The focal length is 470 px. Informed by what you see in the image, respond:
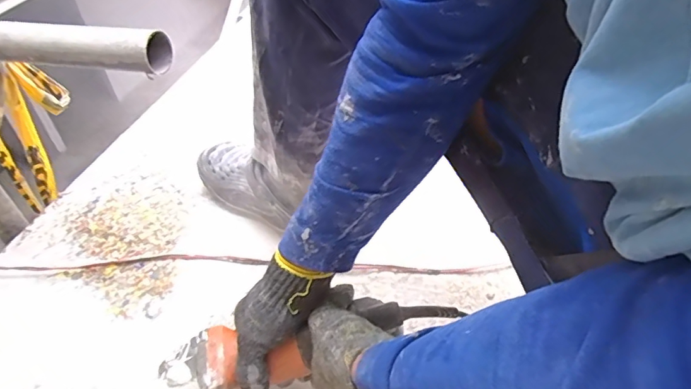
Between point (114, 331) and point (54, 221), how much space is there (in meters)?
0.26

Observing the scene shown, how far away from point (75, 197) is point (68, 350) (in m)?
0.30

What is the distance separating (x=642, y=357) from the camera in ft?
0.63

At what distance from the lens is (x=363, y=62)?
0.36 m

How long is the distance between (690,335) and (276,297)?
1.099 ft

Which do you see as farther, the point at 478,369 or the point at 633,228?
the point at 478,369

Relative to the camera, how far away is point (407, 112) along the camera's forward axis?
1.155ft

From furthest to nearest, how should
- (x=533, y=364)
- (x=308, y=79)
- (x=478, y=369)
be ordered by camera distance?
1. (x=308, y=79)
2. (x=478, y=369)
3. (x=533, y=364)

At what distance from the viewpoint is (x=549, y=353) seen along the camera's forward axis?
0.768ft

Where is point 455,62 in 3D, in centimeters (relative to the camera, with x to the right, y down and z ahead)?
(7.6, -9.1, 32.3)

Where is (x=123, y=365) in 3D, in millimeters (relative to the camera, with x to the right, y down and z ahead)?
(-278, 213, 587)

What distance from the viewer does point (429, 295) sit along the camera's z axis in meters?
0.65

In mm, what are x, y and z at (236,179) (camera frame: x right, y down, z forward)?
(-172, -24, 739)

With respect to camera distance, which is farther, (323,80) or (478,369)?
(323,80)

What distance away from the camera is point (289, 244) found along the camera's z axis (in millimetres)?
436

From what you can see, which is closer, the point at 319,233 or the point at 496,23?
the point at 496,23

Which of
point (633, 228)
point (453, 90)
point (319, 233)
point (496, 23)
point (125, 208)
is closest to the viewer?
point (633, 228)

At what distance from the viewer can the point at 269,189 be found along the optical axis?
2.258 feet

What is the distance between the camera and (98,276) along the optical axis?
0.69m

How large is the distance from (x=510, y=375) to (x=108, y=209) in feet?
2.39

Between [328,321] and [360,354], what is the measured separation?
0.188ft

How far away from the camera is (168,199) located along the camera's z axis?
2.618ft

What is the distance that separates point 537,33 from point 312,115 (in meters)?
0.28
